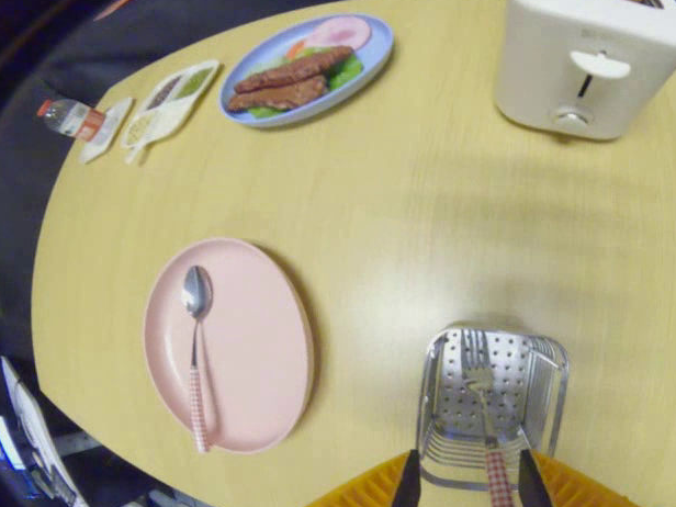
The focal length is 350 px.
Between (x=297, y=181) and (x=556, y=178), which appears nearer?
(x=556, y=178)

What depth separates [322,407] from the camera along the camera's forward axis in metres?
0.280

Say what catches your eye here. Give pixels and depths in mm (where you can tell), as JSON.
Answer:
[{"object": "table", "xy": [449, 202], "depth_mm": 280}, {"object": "sauce tray", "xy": [170, 102]}, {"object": "spoon", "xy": [195, 353], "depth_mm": 322}, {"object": "fork", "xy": [487, 421]}, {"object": "pink plate", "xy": [258, 345], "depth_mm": 305}, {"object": "small bottle", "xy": [66, 115]}]

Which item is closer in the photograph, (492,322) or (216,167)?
(492,322)

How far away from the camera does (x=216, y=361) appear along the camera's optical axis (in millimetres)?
319

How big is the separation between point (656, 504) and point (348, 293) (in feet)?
1.262

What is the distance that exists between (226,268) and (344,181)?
0.141 m

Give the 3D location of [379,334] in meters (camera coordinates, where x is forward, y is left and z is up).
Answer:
(0.276, -0.032, -0.073)

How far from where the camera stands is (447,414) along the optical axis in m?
0.238

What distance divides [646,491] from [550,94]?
41.5 cm

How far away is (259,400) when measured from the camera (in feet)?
0.970

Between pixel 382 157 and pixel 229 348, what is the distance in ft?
0.787

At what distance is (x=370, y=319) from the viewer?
0.280 metres

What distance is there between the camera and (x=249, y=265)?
0.317 meters

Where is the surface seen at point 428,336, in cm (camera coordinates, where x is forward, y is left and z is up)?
(26.2, -6.9, -7.4)

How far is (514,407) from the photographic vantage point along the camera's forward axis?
22.1cm

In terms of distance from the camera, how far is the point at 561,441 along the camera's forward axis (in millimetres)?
204

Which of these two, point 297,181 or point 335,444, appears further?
point 297,181
